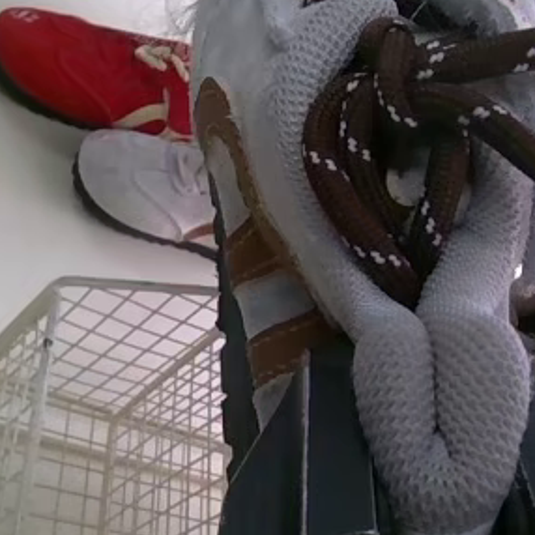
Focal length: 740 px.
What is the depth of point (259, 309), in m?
0.090
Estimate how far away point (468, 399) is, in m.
0.064
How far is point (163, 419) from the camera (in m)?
0.361
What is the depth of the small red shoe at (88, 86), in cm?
47.4
